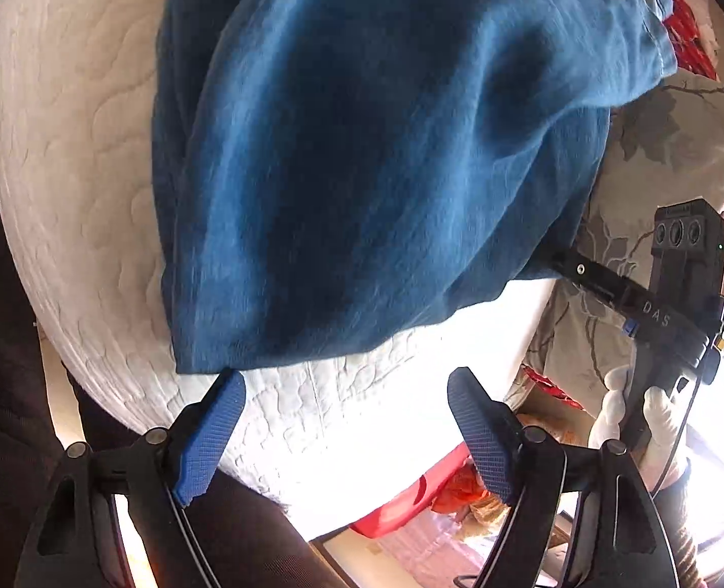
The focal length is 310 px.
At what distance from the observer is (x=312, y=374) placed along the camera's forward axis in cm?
15.9

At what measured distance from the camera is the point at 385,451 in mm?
301

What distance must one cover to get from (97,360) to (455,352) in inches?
10.15

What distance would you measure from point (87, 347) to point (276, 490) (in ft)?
0.629

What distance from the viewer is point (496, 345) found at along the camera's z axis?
35.3 cm

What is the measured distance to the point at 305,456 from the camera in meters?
0.204

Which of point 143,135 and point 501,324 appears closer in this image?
point 143,135

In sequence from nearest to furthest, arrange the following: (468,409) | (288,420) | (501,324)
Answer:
1. (468,409)
2. (288,420)
3. (501,324)

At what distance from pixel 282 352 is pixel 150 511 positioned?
7.6 centimetres

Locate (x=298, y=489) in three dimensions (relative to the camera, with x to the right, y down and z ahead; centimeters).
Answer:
(-5.4, 17.1, 23.0)

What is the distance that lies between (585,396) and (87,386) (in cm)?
65.2

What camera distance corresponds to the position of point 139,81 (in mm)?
53

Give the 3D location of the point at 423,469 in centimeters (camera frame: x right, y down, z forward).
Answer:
(11.4, 31.6, 49.3)

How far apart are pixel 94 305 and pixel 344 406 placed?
0.522 feet

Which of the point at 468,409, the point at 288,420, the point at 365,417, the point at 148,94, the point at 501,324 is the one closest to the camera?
the point at 148,94

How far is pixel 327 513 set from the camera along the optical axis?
31.3cm

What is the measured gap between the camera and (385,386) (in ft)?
0.704

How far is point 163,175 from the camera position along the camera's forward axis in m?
0.071

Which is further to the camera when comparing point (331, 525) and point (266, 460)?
point (331, 525)

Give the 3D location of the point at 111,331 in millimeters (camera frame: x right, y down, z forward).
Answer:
(-88, 14, 85)

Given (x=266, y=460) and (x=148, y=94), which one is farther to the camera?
(x=266, y=460)

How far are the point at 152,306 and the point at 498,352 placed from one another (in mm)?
387

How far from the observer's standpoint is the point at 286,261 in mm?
93
